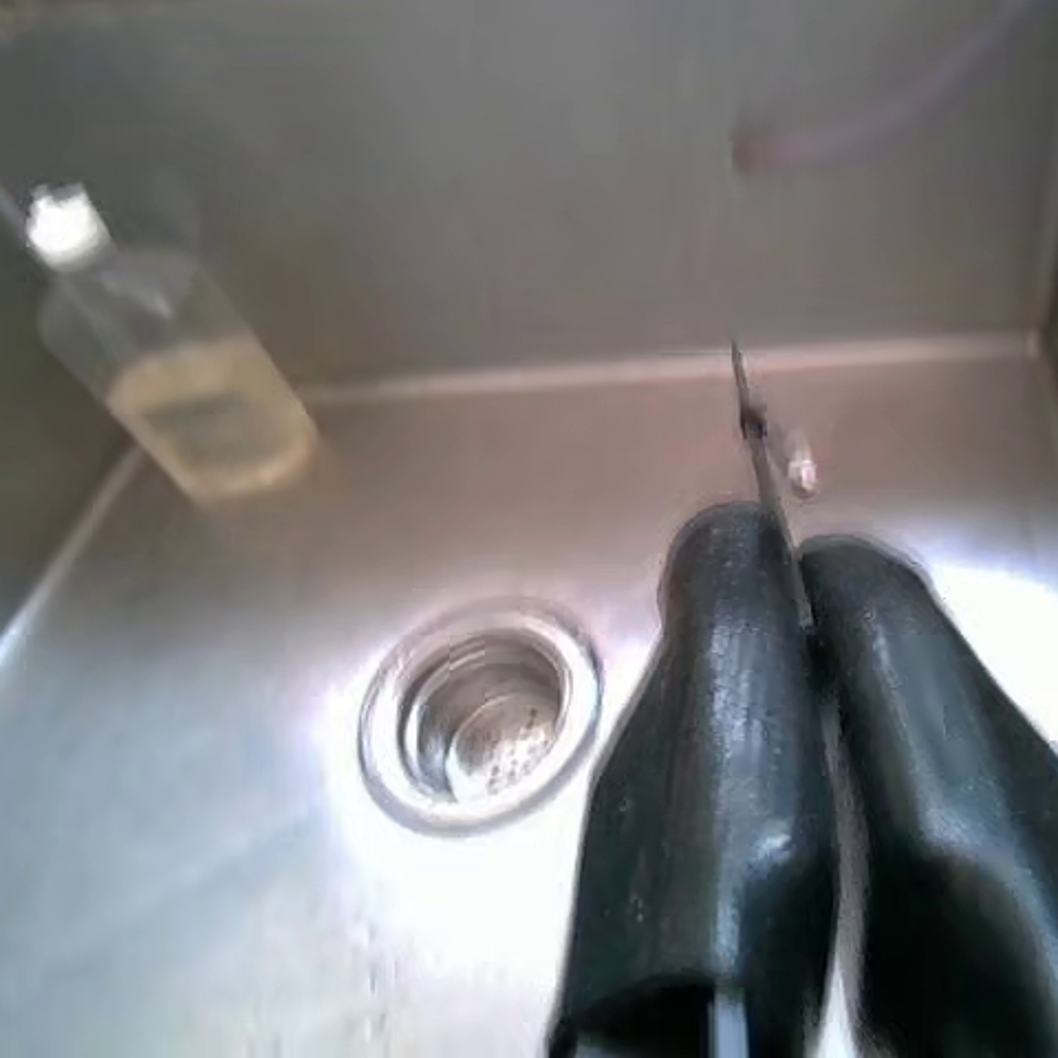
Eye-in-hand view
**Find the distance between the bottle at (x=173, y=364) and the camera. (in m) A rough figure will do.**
0.42 meters

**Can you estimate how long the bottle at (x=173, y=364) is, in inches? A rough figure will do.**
7 inches

